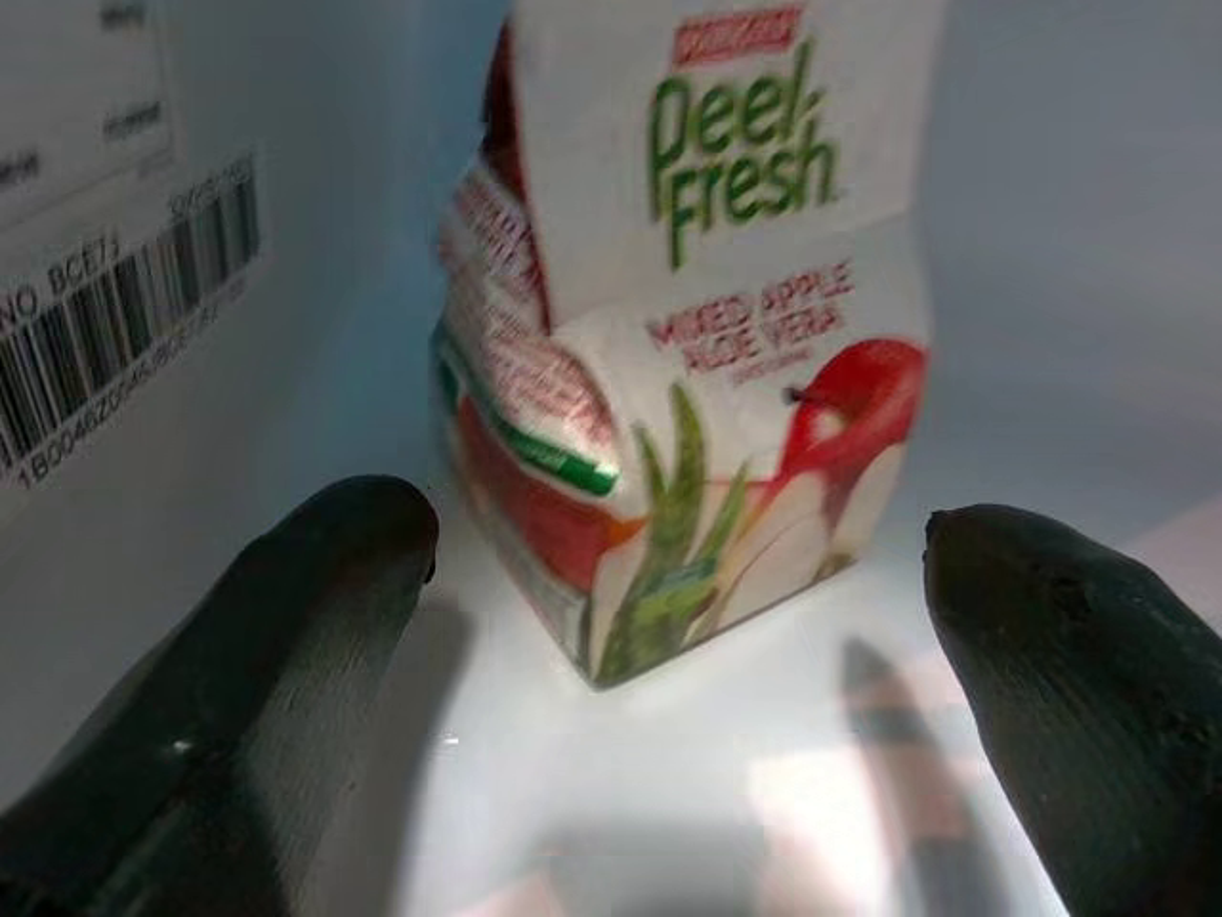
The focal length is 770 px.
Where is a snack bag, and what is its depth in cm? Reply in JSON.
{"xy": [680, 342], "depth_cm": 10.5}
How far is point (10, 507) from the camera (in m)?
0.083
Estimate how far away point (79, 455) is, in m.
0.093
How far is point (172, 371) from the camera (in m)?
0.107
